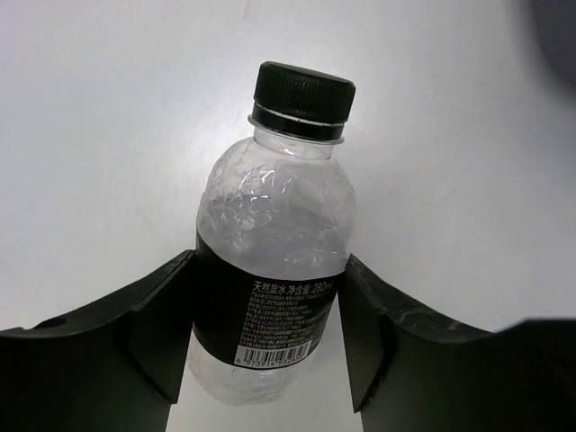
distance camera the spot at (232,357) That's 13.2 centimeters.
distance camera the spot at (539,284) That's 27.4 centimeters.
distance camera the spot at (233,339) That's 12.8 centimeters.
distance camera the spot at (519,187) That's 26.5 centimeters.
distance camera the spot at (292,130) That's 11.3 centimeters.
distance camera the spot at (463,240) That's 26.9 centimeters.
